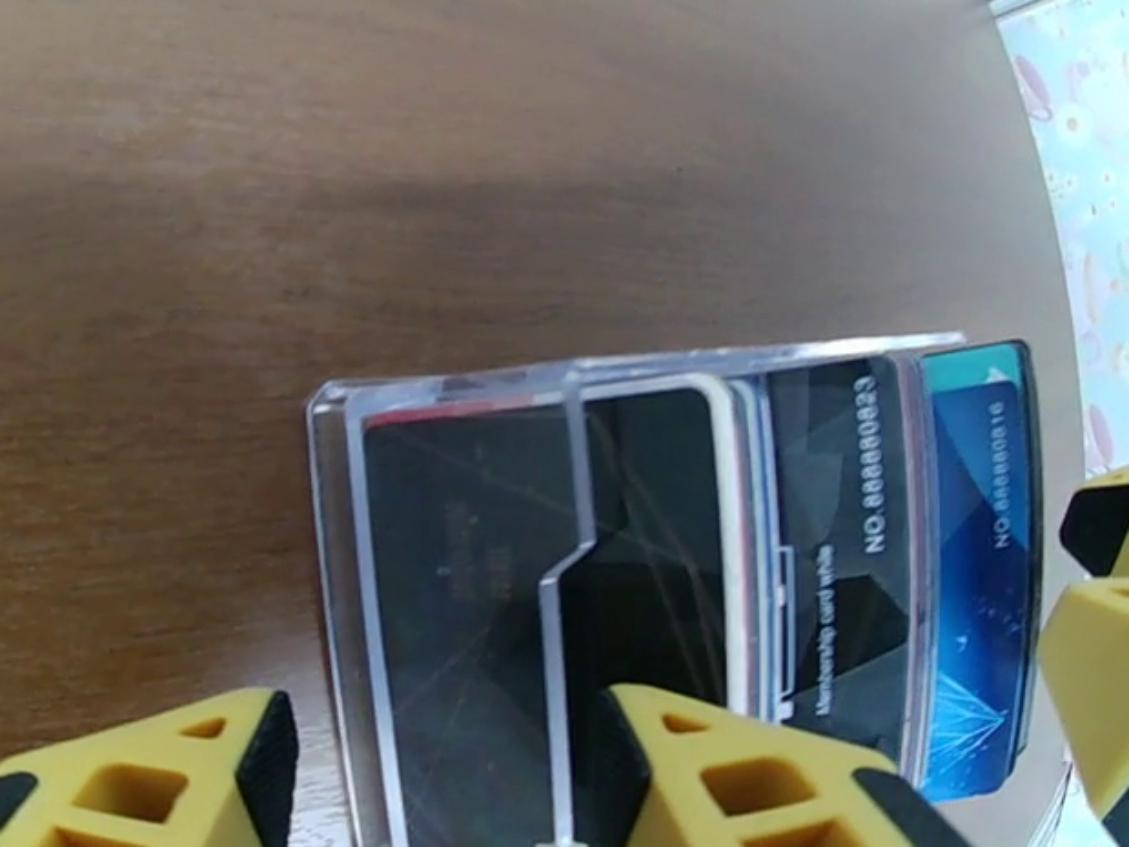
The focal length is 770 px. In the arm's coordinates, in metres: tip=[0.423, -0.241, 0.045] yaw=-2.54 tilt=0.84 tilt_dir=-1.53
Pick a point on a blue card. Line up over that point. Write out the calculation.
Blue card: at (982, 560)
Where the gripper would land: (428, 689)
Gap right in the image ≈ 0.088 m
Gap up in the image ≈ 0.011 m
Image right, in the arm's axes = (cos(yaw), sin(yaw)) = (cos(-2.54), sin(-2.54)) = (-0.824, -0.566)
Image up, in the arm's axes = (-sin(yaw), cos(yaw)) = (0.566, -0.824)
Move = gap right × image right + gap up × image up = 0.088 × (-0.824, -0.566) + 0.011 × (0.566, -0.824) = (-0.066, -0.059) m
Target = tip + move = (0.423, -0.241) + (-0.066, -0.059) = (0.357, -0.300) m
Length of the move = √((-0.066)² + (-0.059)²) = 0.089 m
Lined up already (within 0.02 m)? 0.089 ≥ 0.02, so no
